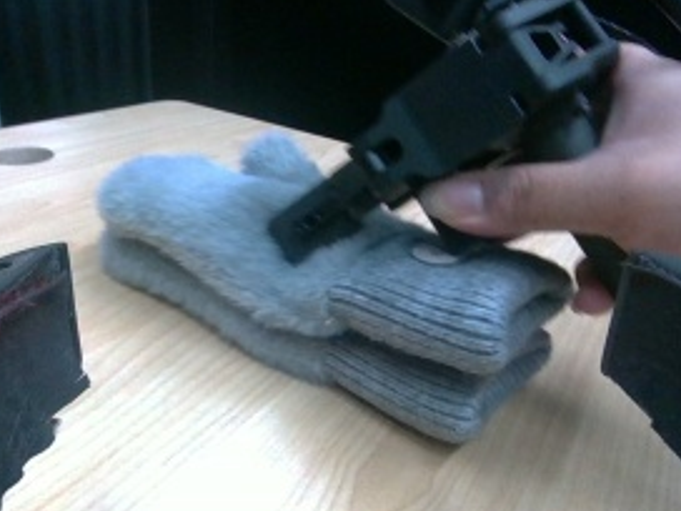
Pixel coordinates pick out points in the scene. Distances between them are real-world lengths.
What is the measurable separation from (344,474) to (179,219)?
0.409 ft

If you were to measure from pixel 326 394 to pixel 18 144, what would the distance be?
394mm

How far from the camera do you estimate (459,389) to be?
0.625ft

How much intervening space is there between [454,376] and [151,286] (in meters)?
0.15

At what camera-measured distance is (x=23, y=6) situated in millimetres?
1610

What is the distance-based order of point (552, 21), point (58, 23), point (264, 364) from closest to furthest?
1. point (552, 21)
2. point (264, 364)
3. point (58, 23)

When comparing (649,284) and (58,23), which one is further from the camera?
(58,23)

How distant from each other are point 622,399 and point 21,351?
0.24 metres

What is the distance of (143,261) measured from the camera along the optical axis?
0.26m

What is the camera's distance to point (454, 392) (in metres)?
0.19

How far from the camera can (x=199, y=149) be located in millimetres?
493

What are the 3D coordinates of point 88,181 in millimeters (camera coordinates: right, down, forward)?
(-190, -56, 394)

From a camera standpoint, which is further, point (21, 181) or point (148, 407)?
point (21, 181)

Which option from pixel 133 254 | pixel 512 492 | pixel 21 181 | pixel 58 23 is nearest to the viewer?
pixel 512 492

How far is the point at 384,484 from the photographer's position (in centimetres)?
18.5

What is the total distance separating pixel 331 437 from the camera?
7.90 inches

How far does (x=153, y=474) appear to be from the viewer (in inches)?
6.87

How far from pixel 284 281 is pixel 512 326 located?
85 mm

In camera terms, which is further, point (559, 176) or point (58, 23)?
point (58, 23)

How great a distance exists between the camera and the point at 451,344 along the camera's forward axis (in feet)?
0.58

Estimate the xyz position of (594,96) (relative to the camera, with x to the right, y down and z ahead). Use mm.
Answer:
(84, -53, 187)

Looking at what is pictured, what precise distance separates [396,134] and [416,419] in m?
0.10

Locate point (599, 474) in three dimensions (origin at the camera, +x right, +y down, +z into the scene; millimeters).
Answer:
(91, 78, 202)
